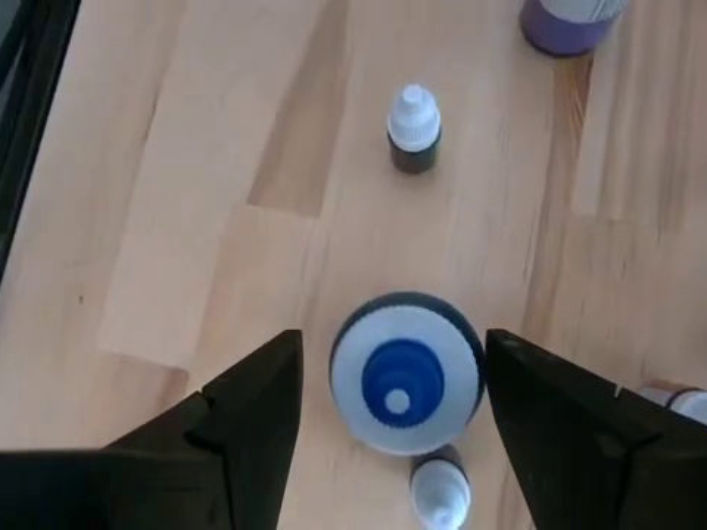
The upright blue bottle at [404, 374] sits 2.1 cm from the gripper's fingertips.
